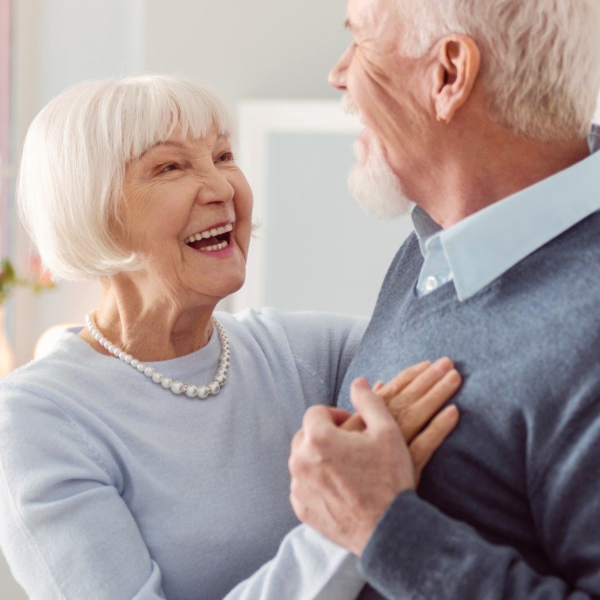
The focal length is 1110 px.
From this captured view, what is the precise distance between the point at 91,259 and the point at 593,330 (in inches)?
27.7

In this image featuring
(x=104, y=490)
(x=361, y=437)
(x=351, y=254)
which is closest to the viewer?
(x=361, y=437)

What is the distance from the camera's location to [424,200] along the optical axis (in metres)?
1.28

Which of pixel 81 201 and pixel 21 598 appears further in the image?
pixel 21 598

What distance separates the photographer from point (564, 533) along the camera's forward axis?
3.43 ft

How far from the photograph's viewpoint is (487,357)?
1.13 meters

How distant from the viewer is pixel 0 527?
1322mm

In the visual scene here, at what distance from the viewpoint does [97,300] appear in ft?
13.1

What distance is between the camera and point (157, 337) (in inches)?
59.3

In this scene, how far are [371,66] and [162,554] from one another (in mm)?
627

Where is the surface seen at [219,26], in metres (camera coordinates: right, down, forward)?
(-0.27, -0.92, 3.73)

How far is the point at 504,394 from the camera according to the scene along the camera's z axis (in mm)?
1089

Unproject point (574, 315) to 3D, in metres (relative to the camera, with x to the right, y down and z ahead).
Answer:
(0.27, 0.02, 1.07)

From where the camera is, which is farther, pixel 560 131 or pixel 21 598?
pixel 21 598

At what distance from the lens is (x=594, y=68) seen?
1.18 meters

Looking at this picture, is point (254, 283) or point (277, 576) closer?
point (277, 576)

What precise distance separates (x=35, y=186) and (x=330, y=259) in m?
2.07

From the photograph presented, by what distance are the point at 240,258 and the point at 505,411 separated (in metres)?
0.53

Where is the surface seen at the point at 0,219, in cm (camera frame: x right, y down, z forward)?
(-112, -30, 423)

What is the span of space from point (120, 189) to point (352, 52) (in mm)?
358

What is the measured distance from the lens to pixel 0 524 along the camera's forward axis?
4.35ft

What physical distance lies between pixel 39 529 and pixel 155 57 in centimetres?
263

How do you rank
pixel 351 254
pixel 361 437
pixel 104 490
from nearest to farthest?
1. pixel 361 437
2. pixel 104 490
3. pixel 351 254
